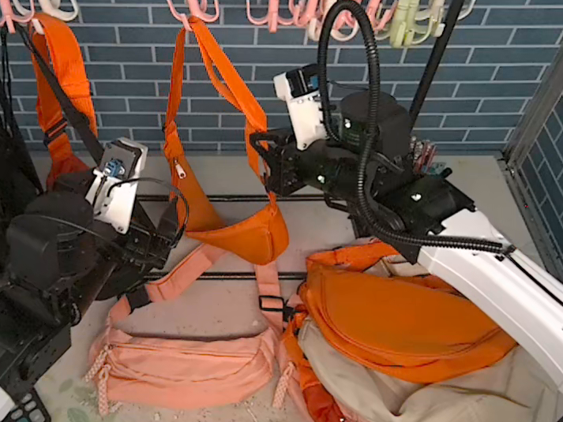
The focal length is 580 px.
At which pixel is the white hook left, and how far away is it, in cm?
(43, 2), 72.6 cm
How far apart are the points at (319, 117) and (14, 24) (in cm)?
38.6
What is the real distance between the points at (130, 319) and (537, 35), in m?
0.885
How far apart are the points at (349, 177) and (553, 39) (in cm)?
70.0
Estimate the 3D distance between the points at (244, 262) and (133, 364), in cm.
26.6
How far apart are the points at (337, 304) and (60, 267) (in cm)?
49.4
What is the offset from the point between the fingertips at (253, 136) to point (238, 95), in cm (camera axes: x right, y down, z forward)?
-2.1, -4.8, -3.3
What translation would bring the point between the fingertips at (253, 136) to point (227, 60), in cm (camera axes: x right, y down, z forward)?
-3.5, -9.2, -3.5
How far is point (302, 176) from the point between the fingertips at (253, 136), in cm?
11.2
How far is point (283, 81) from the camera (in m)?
0.665
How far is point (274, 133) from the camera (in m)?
0.710
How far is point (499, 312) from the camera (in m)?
0.520
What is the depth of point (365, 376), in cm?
77.5
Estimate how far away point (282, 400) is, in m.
0.886
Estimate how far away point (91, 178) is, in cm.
65.8
